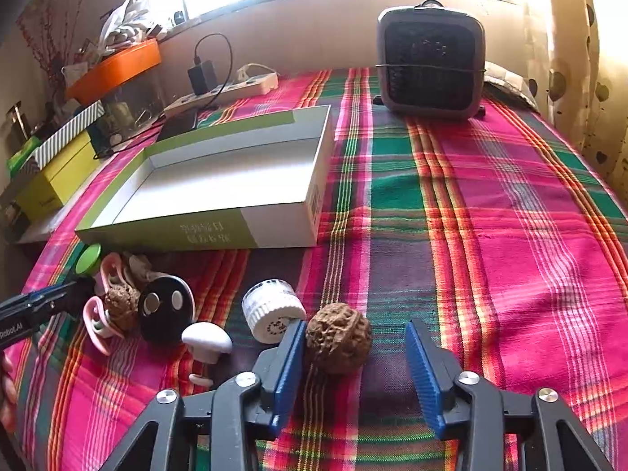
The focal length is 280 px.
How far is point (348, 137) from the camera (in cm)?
25.8
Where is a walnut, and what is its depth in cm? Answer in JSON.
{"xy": [339, 337], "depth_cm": 10.3}
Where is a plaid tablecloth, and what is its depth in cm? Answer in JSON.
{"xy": [513, 270], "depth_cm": 14.5}
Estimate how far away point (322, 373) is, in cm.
11.7
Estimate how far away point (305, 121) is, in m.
0.242
